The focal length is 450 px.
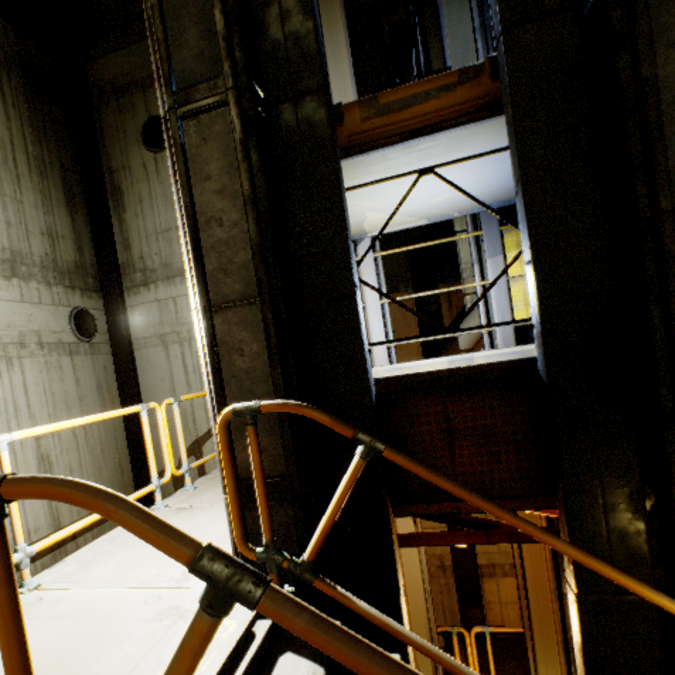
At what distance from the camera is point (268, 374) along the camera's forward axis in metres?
3.40

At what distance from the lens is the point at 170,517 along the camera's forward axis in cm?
500

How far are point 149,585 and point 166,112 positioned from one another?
3712mm

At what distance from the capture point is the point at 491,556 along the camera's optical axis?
937cm

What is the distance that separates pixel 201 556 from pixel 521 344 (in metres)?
6.28

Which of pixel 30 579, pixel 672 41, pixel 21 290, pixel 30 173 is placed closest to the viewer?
pixel 672 41

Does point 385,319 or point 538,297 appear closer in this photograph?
point 538,297

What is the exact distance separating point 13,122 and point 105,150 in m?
2.13

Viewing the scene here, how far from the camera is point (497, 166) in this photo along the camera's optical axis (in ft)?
16.8

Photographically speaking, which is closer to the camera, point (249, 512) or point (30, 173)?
point (249, 512)

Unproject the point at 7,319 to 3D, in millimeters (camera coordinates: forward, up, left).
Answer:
(8194, 336, 6293)

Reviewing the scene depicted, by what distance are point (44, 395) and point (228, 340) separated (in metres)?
7.36

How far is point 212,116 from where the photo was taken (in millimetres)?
3514

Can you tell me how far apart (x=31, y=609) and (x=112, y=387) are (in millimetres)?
8241

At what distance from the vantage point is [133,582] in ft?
11.1

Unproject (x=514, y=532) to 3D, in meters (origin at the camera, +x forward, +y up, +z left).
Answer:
(3.94, -1.72, -1.53)

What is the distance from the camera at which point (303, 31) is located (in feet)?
12.2

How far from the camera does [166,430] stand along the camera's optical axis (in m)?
5.87

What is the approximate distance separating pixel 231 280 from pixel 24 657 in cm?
261

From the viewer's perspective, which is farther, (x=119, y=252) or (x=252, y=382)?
(x=119, y=252)

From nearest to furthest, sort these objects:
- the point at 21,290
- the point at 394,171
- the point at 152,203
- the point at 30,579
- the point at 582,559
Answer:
1. the point at 582,559
2. the point at 30,579
3. the point at 394,171
4. the point at 21,290
5. the point at 152,203

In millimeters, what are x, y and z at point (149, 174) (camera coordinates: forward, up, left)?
(10975, 3863, 4573)

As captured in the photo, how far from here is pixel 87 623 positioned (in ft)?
9.30
